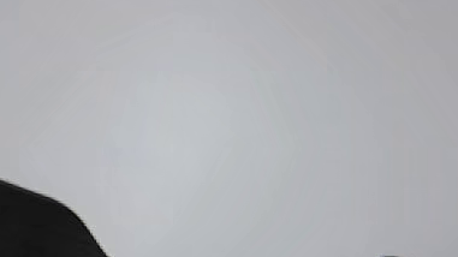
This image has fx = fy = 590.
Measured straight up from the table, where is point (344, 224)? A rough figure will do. Around 0 millimetres.
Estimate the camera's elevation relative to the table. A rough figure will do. Around 305 millimetres.
